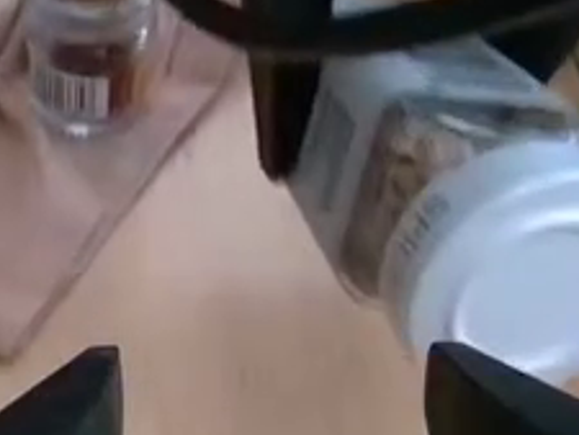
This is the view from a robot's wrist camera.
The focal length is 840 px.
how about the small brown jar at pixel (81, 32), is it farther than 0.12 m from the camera Yes
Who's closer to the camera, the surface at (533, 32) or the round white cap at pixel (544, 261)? The round white cap at pixel (544, 261)
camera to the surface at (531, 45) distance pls 0.193 m
